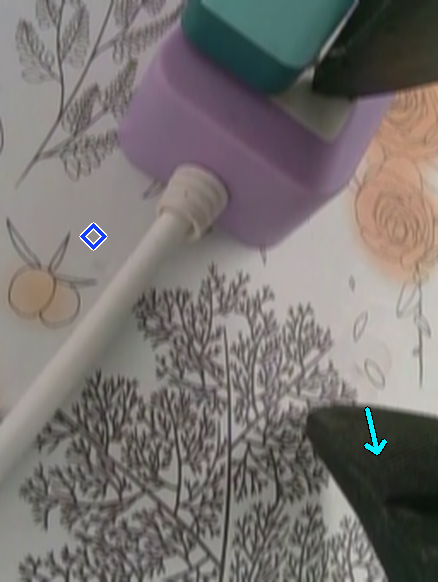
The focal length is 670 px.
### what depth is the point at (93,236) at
14.9 cm

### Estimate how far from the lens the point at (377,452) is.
11.7 cm

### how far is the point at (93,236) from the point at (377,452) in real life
7.6 cm

